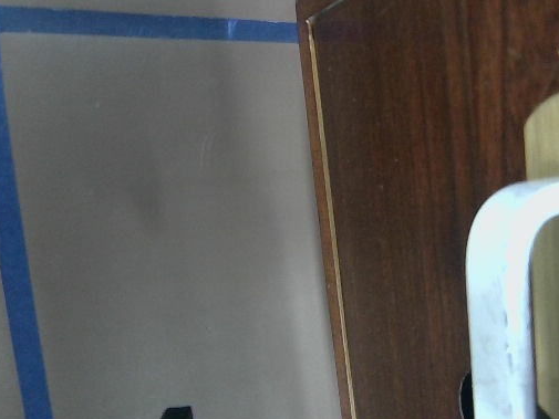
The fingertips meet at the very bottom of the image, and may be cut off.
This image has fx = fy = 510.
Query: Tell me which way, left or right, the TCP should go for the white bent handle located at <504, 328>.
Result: right
